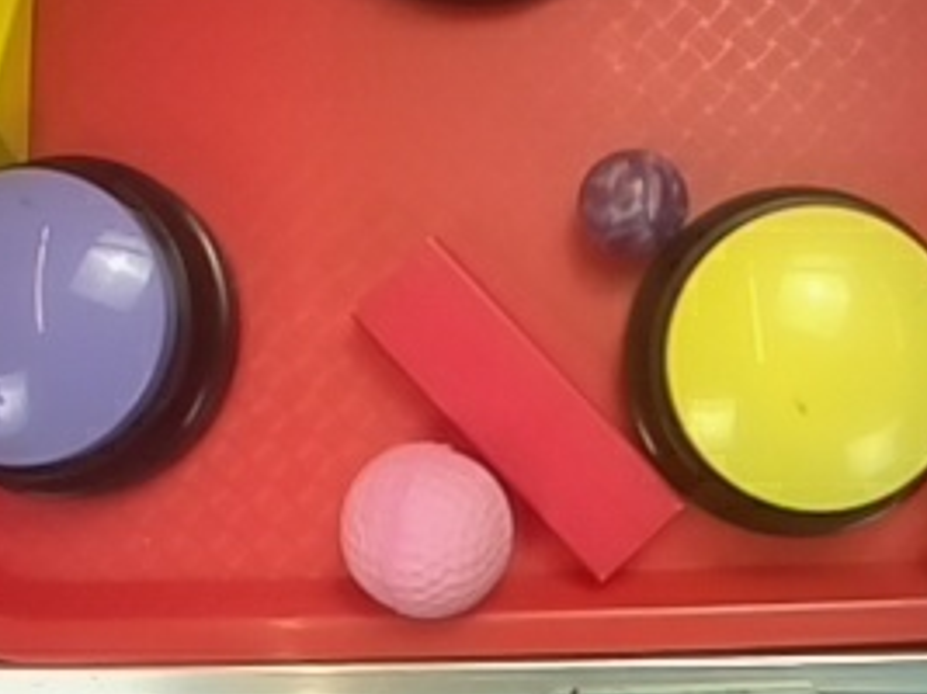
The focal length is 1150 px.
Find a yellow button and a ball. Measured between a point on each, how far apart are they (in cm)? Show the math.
Yellow button: at (814, 352), depth ≈ 25.9 cm
Ball: at (630, 199), depth ≈ 27.8 cm
Offset in the image plane ≈ 5.5 cm
Depth offset = 27.8 - 25.9 = 1.9 cm
Straight-line distance = √(offset in the image plane² + depth offset²) = √(5.5² + 1.9²) = 5.8 cm
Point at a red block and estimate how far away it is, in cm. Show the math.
Location: (515, 404)
Edges: (392, 276), (643, 545)
Size in the image = √((643 - 392)² + (545 - 276)²) = 368 px
True size ≈ 9.0 cm
Distance from the camera = focal length · true size / size in the image = 1150 · 9.0 / 368 = 28.1 cm
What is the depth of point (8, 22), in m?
0.289
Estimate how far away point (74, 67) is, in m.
0.302
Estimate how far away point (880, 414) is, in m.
0.255
